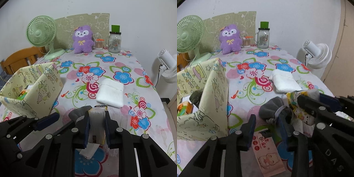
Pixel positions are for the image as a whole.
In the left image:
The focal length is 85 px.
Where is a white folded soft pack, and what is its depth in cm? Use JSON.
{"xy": [110, 94], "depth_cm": 22.2}
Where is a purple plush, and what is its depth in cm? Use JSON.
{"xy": [82, 39], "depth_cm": 46.1}
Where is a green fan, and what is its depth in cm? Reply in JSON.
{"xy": [41, 32], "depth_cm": 31.9}
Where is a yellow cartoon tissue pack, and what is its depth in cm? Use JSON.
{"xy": [97, 122], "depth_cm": 10.6}
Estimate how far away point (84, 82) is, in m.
0.30
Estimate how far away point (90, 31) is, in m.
0.47
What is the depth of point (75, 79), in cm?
31.4
